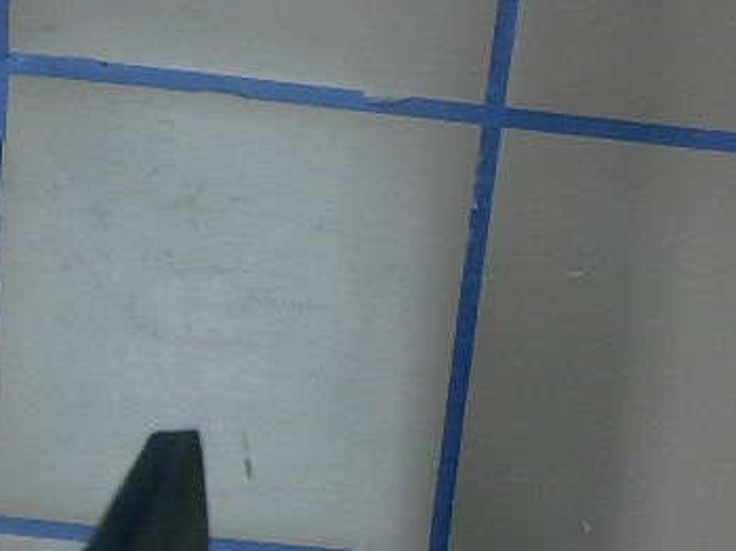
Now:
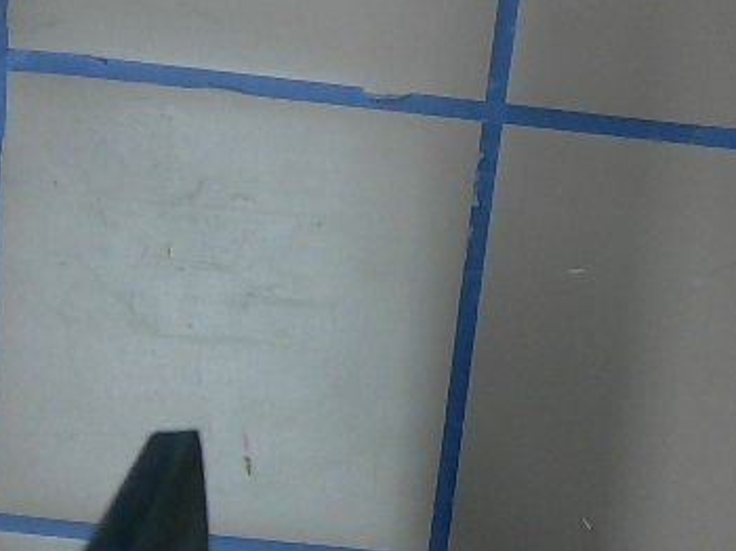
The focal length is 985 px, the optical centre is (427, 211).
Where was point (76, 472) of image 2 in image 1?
[77, 474]
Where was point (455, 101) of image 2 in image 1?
[454, 105]
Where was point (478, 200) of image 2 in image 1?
[477, 203]
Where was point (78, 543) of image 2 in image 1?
[77, 544]
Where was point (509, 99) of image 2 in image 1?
[508, 103]
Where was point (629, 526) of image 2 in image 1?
[629, 529]
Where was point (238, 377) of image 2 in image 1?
[238, 380]
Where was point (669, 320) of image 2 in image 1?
[668, 323]
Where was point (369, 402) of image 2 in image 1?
[368, 405]
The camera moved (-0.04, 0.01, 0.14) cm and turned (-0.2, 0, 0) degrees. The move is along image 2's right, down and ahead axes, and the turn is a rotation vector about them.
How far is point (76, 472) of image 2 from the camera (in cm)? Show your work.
In image 1: (77, 474)
Lens distortion: small
Without the rotation = (77, 474) rotated by (0.2, 0, 0) degrees = (77, 470)
Disparity in y = 470 - 472 = -2 px, too small to triangulate
Depth: about 49.6 cm
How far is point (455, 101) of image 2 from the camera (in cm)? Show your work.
In image 1: (454, 105)
Lens distortion: small
Without the rotation = (454, 105) rotated by (0.2, 0, 0) degrees = (454, 102)
Disparity in x = 454 - 455 = -1 px, too small to triangulate
Depth: about 46.8 cm
